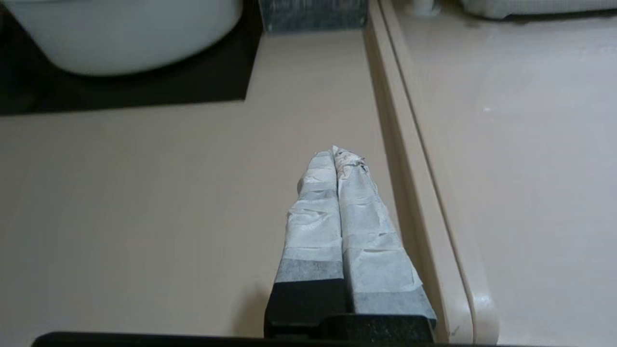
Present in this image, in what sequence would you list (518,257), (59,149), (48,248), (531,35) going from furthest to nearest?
(531,35), (59,149), (48,248), (518,257)

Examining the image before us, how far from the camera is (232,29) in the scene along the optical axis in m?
0.487

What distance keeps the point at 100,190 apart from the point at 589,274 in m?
0.440

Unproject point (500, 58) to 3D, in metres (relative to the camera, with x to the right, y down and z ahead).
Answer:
(0.254, -0.154, 0.401)

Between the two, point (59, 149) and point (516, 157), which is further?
point (59, 149)

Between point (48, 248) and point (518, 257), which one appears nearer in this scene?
point (518, 257)

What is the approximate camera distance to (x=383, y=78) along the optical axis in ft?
1.220

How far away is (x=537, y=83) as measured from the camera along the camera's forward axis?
0.363 meters

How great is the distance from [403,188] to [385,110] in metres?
0.113

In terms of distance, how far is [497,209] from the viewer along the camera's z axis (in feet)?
0.869

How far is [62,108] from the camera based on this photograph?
0.414m

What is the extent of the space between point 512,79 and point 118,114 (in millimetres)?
498

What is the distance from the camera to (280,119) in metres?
0.362

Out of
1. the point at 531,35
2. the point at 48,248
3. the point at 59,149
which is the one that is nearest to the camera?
the point at 48,248

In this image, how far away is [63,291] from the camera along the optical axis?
0.825ft

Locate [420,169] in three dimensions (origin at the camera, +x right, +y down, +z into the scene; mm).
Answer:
(98, -4, 267)

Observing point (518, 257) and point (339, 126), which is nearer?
point (518, 257)

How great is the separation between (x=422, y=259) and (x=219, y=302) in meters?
0.158

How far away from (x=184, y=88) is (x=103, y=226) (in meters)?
0.211

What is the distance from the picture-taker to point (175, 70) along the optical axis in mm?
444

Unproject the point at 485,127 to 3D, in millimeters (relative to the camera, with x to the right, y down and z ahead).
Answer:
(189, -50, 326)

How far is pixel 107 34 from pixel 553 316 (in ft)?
1.784

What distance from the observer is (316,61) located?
431 mm
